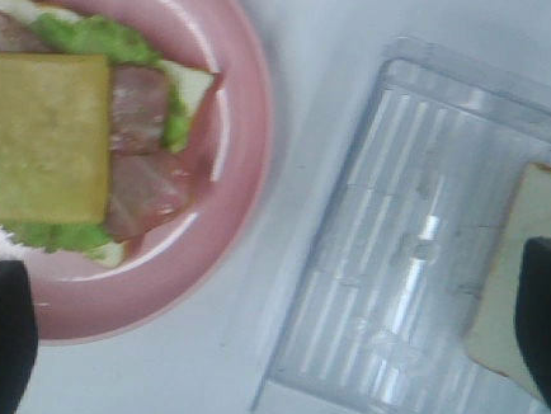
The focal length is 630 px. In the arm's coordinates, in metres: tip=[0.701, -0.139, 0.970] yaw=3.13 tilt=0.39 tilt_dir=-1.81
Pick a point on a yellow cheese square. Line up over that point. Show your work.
Yellow cheese square: pixel (15, 126)
Spot straight below the gripper: (218, 196)
Error right in the picture ≈ -0.096 m
Error up in the picture ≈ 0.036 m
Picture right, in the arm's axes = (cos(yaw), sin(yaw)) = (cos(3.13), sin(3.13)) = (-1.000, 0.012)
Picture up, in the arm's axes = (-sin(yaw), cos(yaw)) = (-0.012, -1.000)
Move = error right · picture right + error up · picture up = -0.096 · (-1.000, 0.012) + 0.036 · (-0.012, -1.000) = (0.096, -0.037) m
Goal = tip + move = (0.701, -0.139) + (0.096, -0.037) = (0.797, -0.176) m
Distance to move = √(0.096² + (-0.037)²) = 0.103 m
Lined up before moving (within 0.02 m)? 0.103 ≥ 0.02, so no
